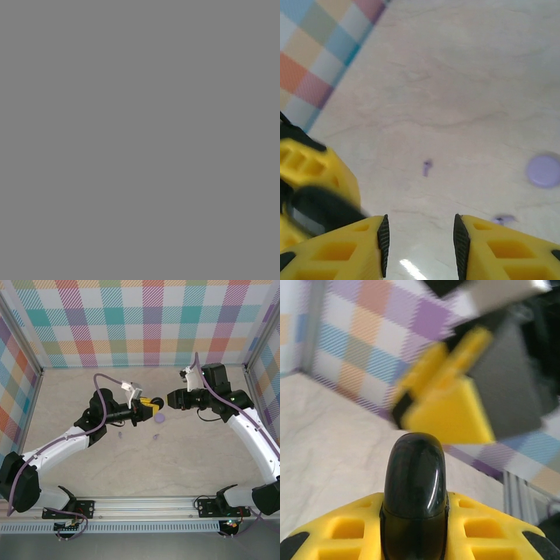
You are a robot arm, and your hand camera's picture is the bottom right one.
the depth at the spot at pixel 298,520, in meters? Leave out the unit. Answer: 0.354
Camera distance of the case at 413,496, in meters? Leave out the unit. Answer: 0.066
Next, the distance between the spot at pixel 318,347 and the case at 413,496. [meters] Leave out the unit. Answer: 0.800
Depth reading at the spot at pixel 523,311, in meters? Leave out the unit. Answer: 0.110
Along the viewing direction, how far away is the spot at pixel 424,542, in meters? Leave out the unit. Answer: 0.065
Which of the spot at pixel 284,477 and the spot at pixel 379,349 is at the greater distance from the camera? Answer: spot at pixel 379,349
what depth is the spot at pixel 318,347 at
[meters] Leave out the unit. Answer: 0.744
